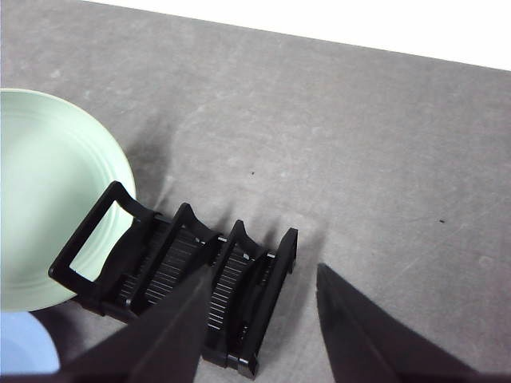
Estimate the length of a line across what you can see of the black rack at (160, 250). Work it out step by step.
Real size ≈ 18.9 cm
Opposite edges: (74, 233), (275, 304)
Size in the image = sqrt((275 - 74)^2 + (304 - 233)^2) = 213 px
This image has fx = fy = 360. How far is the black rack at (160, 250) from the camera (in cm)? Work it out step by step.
Depth = focal length * real size / size in the image = 360 * 18.9 / 213 = 31.9 cm
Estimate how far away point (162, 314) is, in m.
0.088
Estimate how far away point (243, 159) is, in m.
0.458
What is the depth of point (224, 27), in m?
0.620
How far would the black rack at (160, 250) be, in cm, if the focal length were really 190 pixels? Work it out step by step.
Depth = focal length * real size / size in the image = 190 * 18.9 / 213 = 16.9 cm
